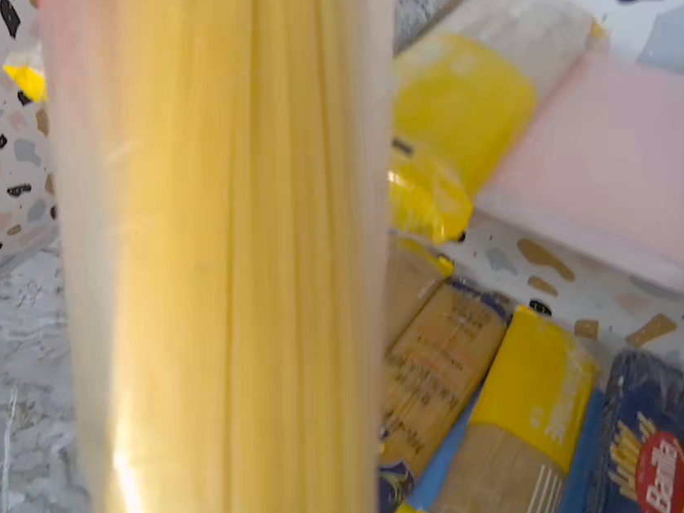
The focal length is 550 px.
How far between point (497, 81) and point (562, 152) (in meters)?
0.052

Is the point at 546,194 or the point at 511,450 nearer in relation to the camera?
the point at 546,194

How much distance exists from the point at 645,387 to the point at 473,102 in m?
0.354

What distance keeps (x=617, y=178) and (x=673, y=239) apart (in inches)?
1.76

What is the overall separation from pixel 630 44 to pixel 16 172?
0.747 m

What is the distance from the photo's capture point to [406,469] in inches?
17.31

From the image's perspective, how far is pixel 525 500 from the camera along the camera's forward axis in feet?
1.418

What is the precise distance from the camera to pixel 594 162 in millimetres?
321

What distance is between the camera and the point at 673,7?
503 millimetres

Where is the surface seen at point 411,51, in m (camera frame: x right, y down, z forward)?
(0.032, -0.098, 0.302)

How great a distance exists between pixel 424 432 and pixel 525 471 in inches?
2.97

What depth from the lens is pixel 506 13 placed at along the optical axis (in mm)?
355

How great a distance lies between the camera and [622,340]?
2.213 feet

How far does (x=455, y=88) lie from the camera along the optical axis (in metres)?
0.288

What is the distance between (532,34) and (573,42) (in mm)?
39

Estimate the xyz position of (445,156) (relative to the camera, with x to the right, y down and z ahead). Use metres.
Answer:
(0.041, -0.040, 0.254)

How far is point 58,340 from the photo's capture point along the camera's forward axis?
0.648 metres

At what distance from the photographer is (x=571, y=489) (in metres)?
0.469

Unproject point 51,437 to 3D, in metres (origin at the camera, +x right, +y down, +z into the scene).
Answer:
(-0.324, 0.190, 0.558)
